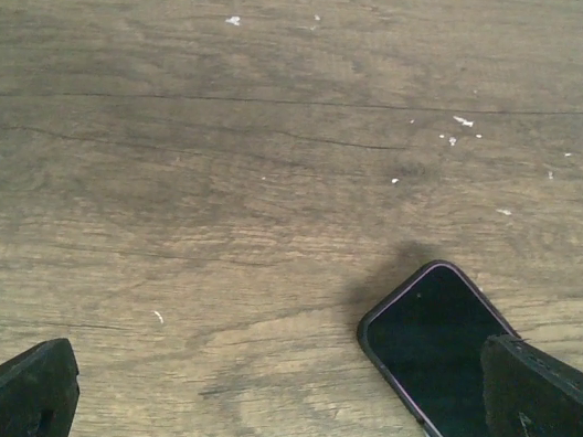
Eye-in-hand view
- What's the depth of the surface at 420,123 in this frame?
a: 31.2 cm b: 68.4 cm c: 14.3 cm d: 6.5 cm
- a
- Give the depth of the surface at 4,233 relative to the camera.
a: 36.6 cm b: 25.2 cm
- b
- Work out which of the surface at 277,360 and the surface at 565,83 is closer to the camera.
a: the surface at 565,83 b: the surface at 277,360
- b
